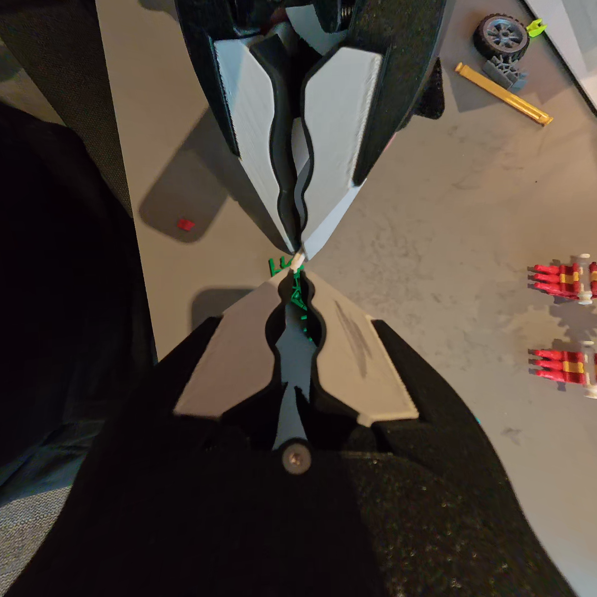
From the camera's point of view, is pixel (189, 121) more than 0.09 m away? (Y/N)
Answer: Y
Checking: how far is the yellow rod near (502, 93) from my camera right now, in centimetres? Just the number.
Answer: 20.2
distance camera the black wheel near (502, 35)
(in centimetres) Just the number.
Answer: 21.4
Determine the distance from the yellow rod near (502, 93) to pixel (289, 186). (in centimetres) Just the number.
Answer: 21.3
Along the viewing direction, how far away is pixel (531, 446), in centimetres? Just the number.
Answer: 15.4
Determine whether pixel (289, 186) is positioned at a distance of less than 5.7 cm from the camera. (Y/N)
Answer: N
